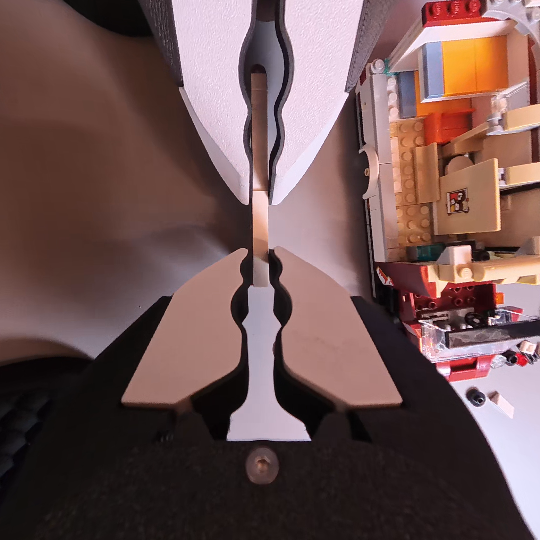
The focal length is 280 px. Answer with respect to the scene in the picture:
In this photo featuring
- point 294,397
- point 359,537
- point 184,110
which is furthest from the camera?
point 184,110

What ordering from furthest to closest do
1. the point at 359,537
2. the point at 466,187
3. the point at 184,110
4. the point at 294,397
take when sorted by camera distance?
the point at 184,110 → the point at 466,187 → the point at 294,397 → the point at 359,537

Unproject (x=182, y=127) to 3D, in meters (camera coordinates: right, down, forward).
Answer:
(-0.056, -0.089, 0.173)

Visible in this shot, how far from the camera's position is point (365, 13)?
0.096m

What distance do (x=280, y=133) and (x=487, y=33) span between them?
4.44 inches

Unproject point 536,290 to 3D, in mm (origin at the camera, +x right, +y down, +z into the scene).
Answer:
(187, 14, 204)

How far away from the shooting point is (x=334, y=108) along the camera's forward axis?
111 millimetres

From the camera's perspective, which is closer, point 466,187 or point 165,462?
point 165,462

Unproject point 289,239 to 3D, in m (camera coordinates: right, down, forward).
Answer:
(0.012, -0.021, 0.185)

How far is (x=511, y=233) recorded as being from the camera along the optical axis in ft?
0.491

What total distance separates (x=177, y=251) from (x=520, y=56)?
0.201 m

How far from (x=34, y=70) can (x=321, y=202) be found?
0.625 feet

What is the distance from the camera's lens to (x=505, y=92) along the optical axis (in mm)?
144

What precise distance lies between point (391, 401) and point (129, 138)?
0.192 meters

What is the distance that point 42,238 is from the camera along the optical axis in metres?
0.170

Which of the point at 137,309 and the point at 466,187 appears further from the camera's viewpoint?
the point at 137,309

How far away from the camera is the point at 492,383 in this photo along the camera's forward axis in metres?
0.207

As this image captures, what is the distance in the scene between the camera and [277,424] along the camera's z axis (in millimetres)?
194

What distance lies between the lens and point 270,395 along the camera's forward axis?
0.631 feet

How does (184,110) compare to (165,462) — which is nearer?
(165,462)

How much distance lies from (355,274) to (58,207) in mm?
195

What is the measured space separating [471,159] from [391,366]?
154mm

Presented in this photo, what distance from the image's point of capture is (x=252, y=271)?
5.17 inches
